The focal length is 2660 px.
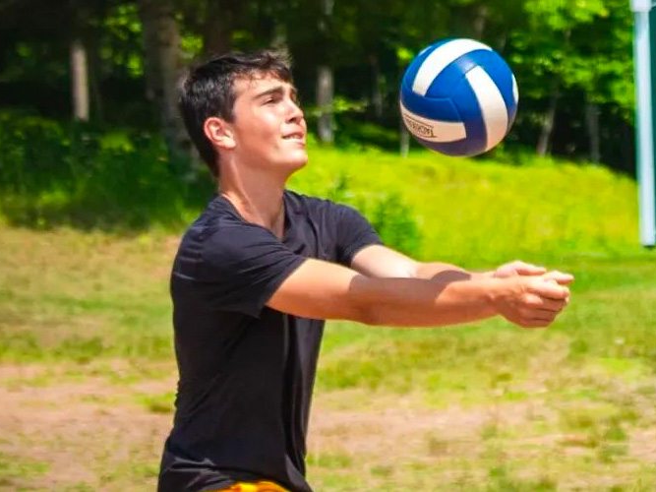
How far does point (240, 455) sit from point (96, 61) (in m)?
57.9

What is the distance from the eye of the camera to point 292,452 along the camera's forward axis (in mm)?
7215

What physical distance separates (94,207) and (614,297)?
1295 centimetres

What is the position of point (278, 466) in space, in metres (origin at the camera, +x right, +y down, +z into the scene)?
(-0.13, 0.59, 7.09)

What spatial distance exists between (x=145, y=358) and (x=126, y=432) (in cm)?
462

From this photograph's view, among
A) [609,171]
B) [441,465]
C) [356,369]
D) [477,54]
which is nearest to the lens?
[477,54]

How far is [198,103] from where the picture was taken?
737 centimetres

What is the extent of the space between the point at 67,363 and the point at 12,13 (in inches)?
828

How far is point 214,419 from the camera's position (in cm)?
708

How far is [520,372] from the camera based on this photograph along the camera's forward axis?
1883cm

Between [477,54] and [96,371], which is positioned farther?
[96,371]

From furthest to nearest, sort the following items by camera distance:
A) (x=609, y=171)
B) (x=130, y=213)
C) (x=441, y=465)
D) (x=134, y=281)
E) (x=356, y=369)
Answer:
1. (x=609, y=171)
2. (x=130, y=213)
3. (x=134, y=281)
4. (x=356, y=369)
5. (x=441, y=465)

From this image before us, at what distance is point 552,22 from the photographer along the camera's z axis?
2461 inches

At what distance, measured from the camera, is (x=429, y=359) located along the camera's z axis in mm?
19957

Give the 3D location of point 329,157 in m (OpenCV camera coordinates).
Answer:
(0.04, -1.83, 55.22)

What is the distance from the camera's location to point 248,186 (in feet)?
23.8

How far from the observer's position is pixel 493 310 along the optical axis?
6.43 meters

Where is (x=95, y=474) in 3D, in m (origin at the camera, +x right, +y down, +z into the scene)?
(-1.27, 1.26, 14.60)

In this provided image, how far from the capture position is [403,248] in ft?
118

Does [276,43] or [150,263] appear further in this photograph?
[276,43]

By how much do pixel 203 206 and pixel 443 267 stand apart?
3017 centimetres

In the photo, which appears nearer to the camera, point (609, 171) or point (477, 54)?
point (477, 54)

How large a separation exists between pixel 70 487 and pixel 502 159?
5910cm
